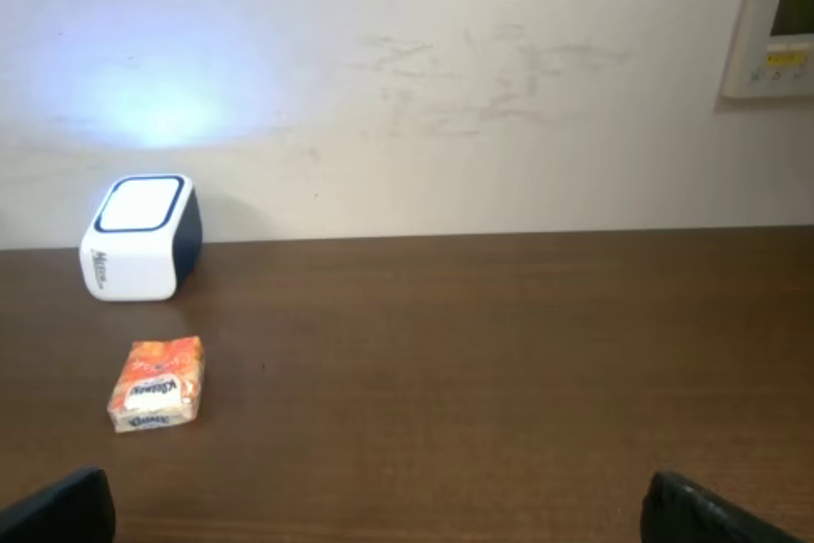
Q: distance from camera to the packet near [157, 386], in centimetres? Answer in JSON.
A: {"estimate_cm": 36.3}
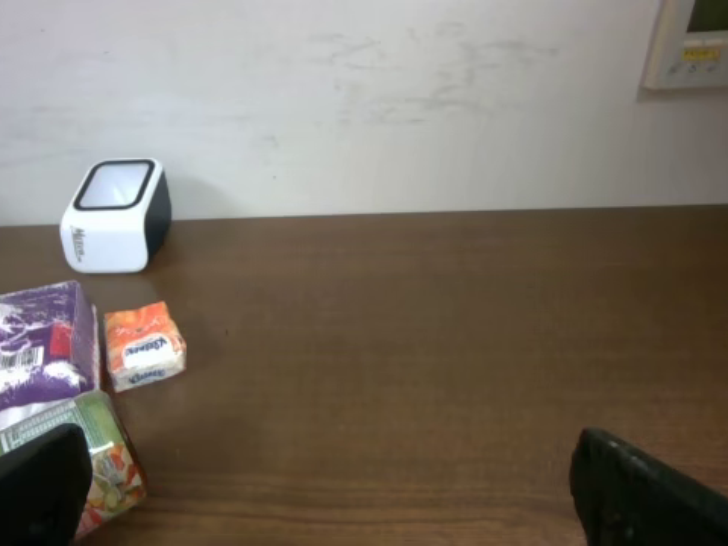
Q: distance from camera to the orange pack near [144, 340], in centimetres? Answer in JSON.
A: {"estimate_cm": 37.1}
